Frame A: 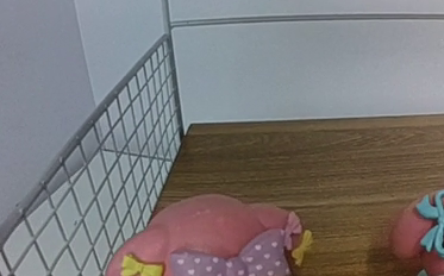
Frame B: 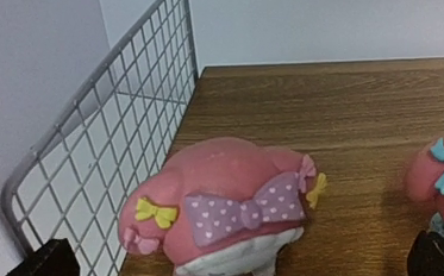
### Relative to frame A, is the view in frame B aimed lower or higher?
Lower

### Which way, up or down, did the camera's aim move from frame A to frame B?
Down

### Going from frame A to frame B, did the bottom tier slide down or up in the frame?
Up

